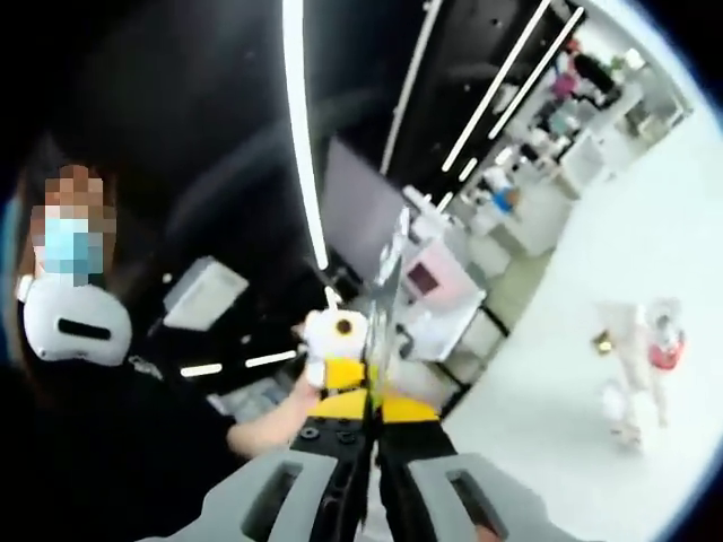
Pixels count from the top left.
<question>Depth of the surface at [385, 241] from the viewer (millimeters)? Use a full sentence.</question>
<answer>The distance from the camera to the surface at [385, 241] is 735 millimeters.</answer>
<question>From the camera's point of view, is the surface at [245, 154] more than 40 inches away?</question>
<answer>Yes.</answer>
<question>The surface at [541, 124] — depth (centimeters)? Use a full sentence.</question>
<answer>The surface at [541, 124] sits 307.7 centimeters from the camera.</answer>
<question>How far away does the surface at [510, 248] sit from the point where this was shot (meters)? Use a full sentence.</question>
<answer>The surface at [510, 248] lies at roughly 3.160 meters from the camera.</answer>
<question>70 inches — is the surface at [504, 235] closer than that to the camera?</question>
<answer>No.</answer>
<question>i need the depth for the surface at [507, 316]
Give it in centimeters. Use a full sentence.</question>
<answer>Measured from the camera, the surface at [507, 316] is 224.1 centimeters away.</answer>
